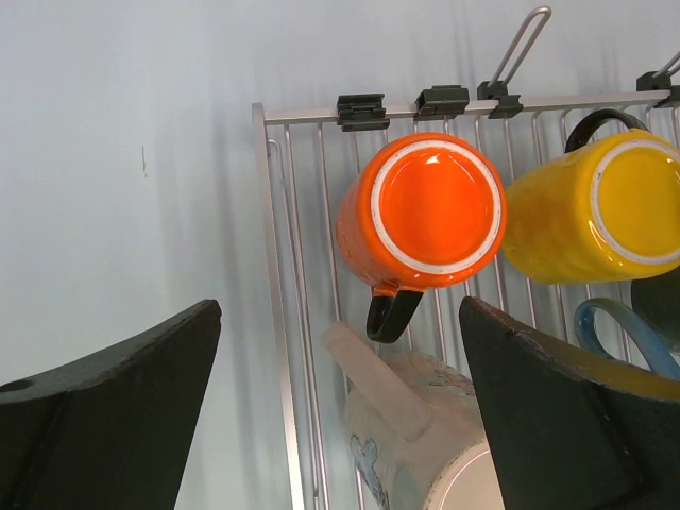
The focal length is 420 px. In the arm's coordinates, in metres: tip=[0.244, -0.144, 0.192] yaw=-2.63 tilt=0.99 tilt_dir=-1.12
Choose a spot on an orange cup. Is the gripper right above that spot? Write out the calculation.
Orange cup: pixel (421, 225)
Going straight down, the gripper lands at: (318, 304)
Offset right in the image ≈ 0.048 m
Offset up in the image ≈ 0.041 m
Image right, in the arm's axes = (cos(yaw), sin(yaw)) = (cos(-2.63), sin(-2.63)) = (-0.872, -0.490)
Image up, in the arm's axes = (-sin(yaw), cos(yaw)) = (0.490, -0.872)
Move = offset right × image right + offset up × image up = 0.048 × (-0.872, -0.490) + 0.041 × (0.490, -0.872) = (-0.022, -0.059) m
New position = tip + move = (0.244, -0.144) + (-0.022, -0.059) = (0.222, -0.203) m
Length of the move = √((-0.022)² + (-0.059)²) = 0.063 m
Lined up (within 0.02 m)? 0.063 ≥ 0.02, so no
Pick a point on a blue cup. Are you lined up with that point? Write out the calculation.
Blue cup: pixel (657, 356)
Going straight down, the gripper lands at: (318, 304)
Offset right in the image ≈ 0.186 m
Offset up in the image ≈ -0.030 m
Image right, in the arm's axes = (cos(yaw), sin(yaw)) = (cos(-2.63), sin(-2.63)) = (-0.872, -0.490)
Image up, in the arm's axes = (-sin(yaw), cos(yaw)) = (0.490, -0.872)
Move = offset right × image right + offset up × image up = 0.186 × (-0.872, -0.490) + (-0.030) × (0.490, -0.872) = (-0.177, -0.065) m
New position = tip + move = (0.244, -0.144) + (-0.177, -0.065) = (0.067, -0.209) m
Length of the move = √((-0.177)² + (-0.065)²) = 0.189 m
Lined up (within 0.02 m)? 0.189 ≥ 0.02, so no
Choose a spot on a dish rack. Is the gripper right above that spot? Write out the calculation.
Dish rack: pixel (310, 159)
Going straight down, the gripper lands at: (318, 304)
Offset right in the image ≈ -0.007 m
Offset up in the image ≈ 0.116 m
Image right, in the arm's axes = (cos(yaw), sin(yaw)) = (cos(-2.63), sin(-2.63)) = (-0.872, -0.490)
Image up, in the arm's axes = (-sin(yaw), cos(yaw)) = (0.490, -0.872)
Move = offset right × image right + offset up × image up = -0.007 × (-0.872, -0.490) + 0.116 × (0.490, -0.872) = (0.063, -0.098) m
New position = tip + move = (0.244, -0.144) + (0.063, -0.098) = (0.307, -0.242) m
Length of the move = √(0.063² + (-0.098)²) = 0.117 m
Lined up (within 0.02 m)? 0.117 ≥ 0.02, so no
